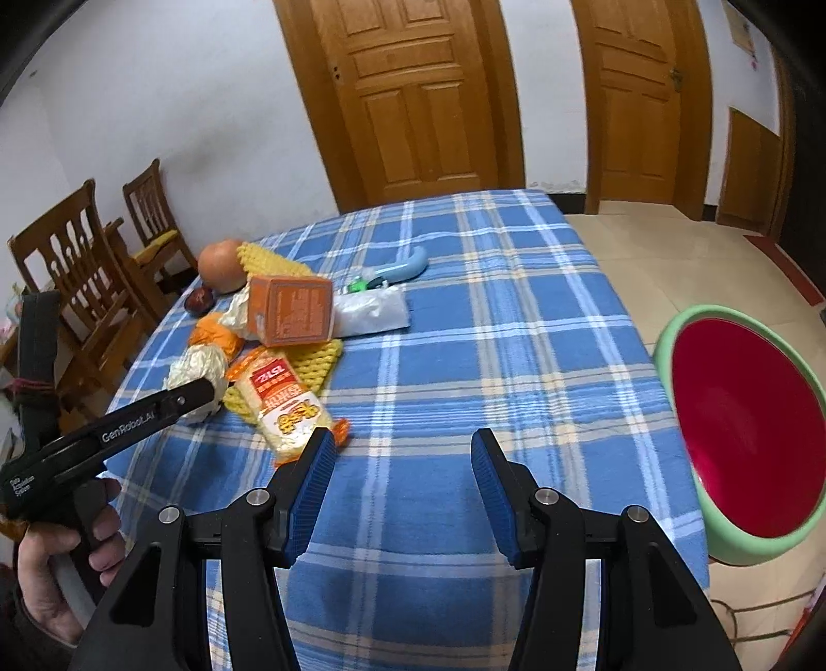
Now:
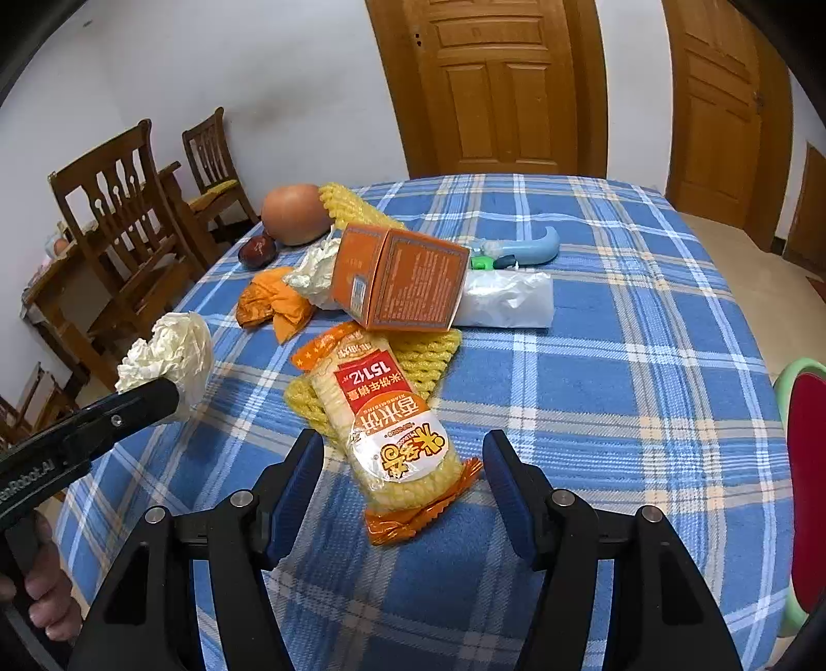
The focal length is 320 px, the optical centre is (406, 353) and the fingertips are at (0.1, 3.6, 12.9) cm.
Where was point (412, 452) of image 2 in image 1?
[297, 417]
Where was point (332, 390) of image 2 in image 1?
[249, 388]
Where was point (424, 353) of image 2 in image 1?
[314, 359]
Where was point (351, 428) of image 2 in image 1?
[260, 409]
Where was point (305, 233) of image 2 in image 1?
[234, 282]
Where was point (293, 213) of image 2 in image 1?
[223, 267]
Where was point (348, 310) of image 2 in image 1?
[258, 337]
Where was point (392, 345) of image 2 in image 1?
[289, 355]
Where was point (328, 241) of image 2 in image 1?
[246, 289]
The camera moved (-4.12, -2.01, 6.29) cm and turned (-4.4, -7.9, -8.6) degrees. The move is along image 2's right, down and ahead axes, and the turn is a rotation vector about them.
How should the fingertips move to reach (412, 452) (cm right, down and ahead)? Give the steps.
Same point in image 1: (297, 417)
Lens distortion: small
With the camera's turn undone = (297, 417) rotated by (4.4, 7.9, 8.6) degrees = (339, 377)
Parallax in y = 377 − 452 = -75 px
Pixels from centre = 377 − 353 = 24 px
Depth = (focal length × move down − pixels from centre × move ahead) ÷ parallax = (320 × (-2.01) − 24 × 6.29) ÷ (-75) = (-643.2 − 150.96) ÷ (-75) = -794.16 ÷ (-75) = 10.6 cm
Right of the camera = (x − centre x) × depth ÷ focal length = (412 − 406) × 10.6 ÷ 320 = 0.2 cm
Down from the camera = (y − centre y) × depth ÷ focal length = (452 − 353) × 10.6 ÷ 320 = 3.3 cm
From the fingertips = (right, down, depth) − fingertips = (0.2, 3.3, 10.6) − (0.1, 3.6, 12.9) = (0.1, -0.3, -2.3) cm
Between the fingers? yes
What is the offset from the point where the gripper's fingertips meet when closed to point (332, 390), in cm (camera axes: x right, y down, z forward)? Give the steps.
Same point in image 1: (249, 388)
Lens distortion: small
With the camera's turn undone = (249, 388) rotated by (4.4, 7.9, 8.6) degrees = (299, 343)
Parallax in y = 343 − 390 = -47 px
Pixels from centre = 343 − 353 = -10 px
Depth = (focal length × move down − pixels from centre × move ahead) ÷ parallax = (320 × (-2.01) − (-10) × 6.29) ÷ (-47) = (-643.2 − (-62.9)) ÷ (-47) = -580.3 ÷ (-47) = 12.3 cm
Right of the camera = (x − centre x) × depth ÷ focal length = (332 − 406) × 12.3 ÷ 320 = -2.8 cm
Down from the camera = (y − centre y) × depth ÷ focal length = (390 − 353) × 12.3 ÷ 320 = 1.4 cm
From the fingertips = (right, down, depth) − fingertips = (-2.8, 1.4, 12.3) − (0.1, 3.6, 12.9) = (-2.9, -2.2, -0.6) cm
Between the fingers? no
